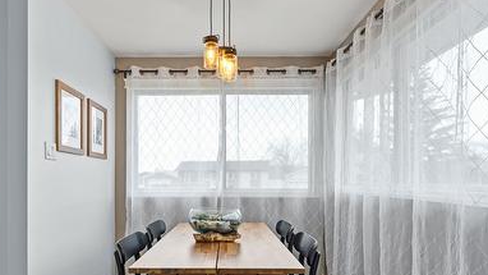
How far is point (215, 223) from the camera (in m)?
2.46
